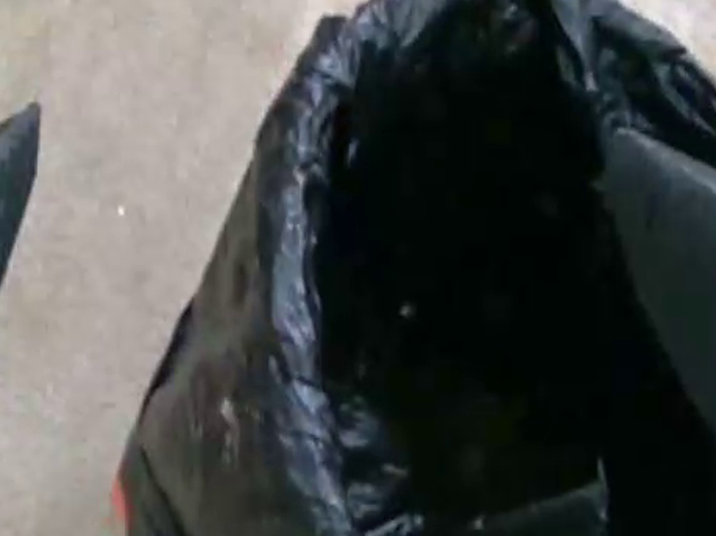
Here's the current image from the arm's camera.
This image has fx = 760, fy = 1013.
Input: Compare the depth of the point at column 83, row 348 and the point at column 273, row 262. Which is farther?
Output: Of the point at column 83, row 348 and the point at column 273, row 262, the one farther from the camera is the point at column 83, row 348.
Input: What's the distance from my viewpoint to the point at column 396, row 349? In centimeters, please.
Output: From where the picture was taken, the point at column 396, row 349 is about 47.6cm away.
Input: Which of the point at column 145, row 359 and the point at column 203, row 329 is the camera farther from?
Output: Given the point at column 145, row 359 and the point at column 203, row 329, the farther one from the lens is the point at column 145, row 359.
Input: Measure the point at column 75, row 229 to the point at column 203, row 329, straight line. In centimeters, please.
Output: Going straight from the point at column 75, row 229 to the point at column 203, row 329 covers 26.4cm.
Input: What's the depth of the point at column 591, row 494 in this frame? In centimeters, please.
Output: The camera depth at the point at column 591, row 494 is 43.8cm.
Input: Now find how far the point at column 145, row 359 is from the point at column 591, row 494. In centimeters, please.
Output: The actual distance between the point at column 591, row 494 and the point at column 145, row 359 is close to 26.7cm.
